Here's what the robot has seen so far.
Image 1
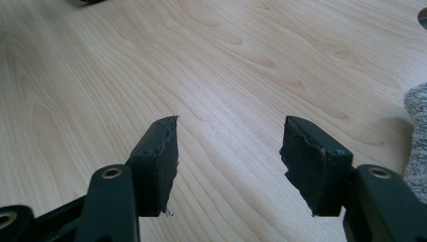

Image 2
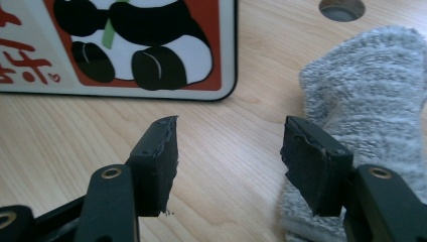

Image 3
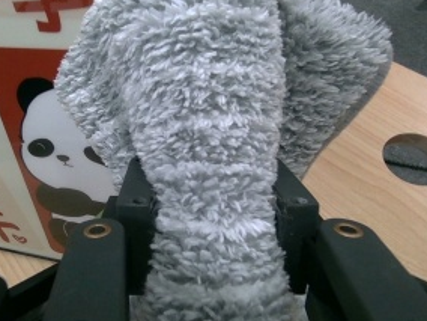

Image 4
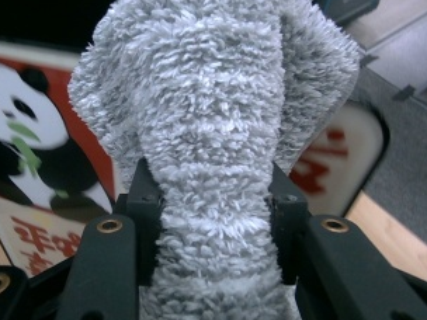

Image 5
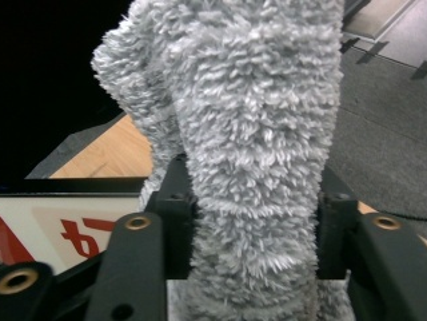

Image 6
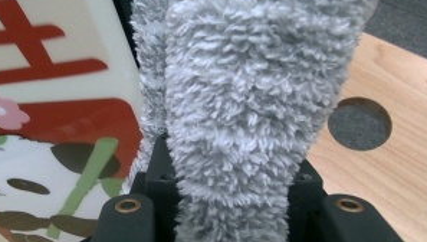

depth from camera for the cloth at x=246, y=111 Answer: 71 mm.
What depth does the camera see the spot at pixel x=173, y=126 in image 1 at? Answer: 97 mm.
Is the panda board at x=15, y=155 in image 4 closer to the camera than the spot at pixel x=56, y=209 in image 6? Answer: No.
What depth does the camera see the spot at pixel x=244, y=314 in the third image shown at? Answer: 75 mm.
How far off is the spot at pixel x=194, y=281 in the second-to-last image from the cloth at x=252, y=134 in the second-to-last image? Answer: 44 mm.
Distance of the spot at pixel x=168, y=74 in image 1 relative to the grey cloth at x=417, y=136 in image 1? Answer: 218 mm.
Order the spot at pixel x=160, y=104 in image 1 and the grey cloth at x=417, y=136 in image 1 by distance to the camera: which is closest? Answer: The grey cloth at x=417, y=136 in image 1.
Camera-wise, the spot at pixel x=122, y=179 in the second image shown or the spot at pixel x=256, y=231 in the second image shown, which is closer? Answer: The spot at pixel x=122, y=179 in the second image shown.
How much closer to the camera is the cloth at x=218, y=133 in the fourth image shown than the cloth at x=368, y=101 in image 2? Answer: 44 mm.
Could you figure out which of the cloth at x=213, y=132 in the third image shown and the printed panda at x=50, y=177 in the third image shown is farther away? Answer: The printed panda.
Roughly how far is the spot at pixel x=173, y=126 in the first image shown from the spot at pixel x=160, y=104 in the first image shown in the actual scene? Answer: 130 mm.
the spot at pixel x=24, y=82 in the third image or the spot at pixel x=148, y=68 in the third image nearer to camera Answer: The spot at pixel x=148, y=68 in the third image.
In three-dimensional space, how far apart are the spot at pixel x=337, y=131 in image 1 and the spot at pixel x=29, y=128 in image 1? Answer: 302 mm.
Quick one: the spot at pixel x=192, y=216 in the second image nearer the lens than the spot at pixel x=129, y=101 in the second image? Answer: Yes.
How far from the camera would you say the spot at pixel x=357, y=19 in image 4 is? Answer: 1742 mm.
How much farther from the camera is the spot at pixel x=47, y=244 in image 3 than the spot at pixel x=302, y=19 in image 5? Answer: 173 mm.
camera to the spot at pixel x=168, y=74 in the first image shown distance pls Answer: 238 mm.
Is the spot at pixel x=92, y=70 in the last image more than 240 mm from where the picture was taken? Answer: No.
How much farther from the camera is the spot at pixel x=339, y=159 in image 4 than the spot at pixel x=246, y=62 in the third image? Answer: 90 mm.
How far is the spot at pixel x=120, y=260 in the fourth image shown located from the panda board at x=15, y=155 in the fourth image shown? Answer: 212 mm.
